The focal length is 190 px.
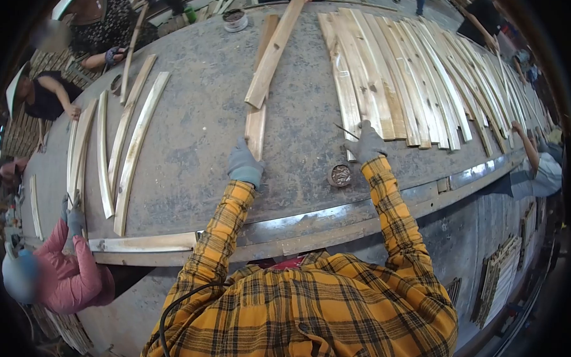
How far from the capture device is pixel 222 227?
1.184 ft

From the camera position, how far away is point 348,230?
48.7 cm

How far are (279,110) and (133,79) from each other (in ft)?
2.149

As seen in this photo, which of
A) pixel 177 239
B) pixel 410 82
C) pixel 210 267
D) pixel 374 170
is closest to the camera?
pixel 210 267

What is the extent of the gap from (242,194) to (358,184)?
1.010 ft

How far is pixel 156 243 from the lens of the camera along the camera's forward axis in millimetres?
456

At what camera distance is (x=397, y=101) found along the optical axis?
0.502 meters

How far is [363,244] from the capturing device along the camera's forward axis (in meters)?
1.282

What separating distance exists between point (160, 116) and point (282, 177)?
460 mm

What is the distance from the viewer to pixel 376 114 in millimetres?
501

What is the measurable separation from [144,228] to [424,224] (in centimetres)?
178.1

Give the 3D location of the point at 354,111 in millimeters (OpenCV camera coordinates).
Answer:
(195, -188, 495)

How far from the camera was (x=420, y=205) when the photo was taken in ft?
1.623

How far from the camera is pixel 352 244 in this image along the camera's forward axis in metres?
1.230

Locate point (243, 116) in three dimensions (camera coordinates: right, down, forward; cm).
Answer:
(-12.0, -17.8, 52.7)

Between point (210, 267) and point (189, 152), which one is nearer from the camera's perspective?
point (210, 267)

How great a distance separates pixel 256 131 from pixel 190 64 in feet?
1.284

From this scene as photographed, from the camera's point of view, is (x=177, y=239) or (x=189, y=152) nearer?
(x=177, y=239)

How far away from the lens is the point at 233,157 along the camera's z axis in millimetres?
440

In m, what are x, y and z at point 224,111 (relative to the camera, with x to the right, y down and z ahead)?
(-0.180, -0.199, 0.528)

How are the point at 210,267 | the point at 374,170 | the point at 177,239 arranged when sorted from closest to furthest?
the point at 210,267 < the point at 374,170 < the point at 177,239

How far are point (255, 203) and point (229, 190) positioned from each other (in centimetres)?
12.2

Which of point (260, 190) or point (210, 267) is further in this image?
point (260, 190)
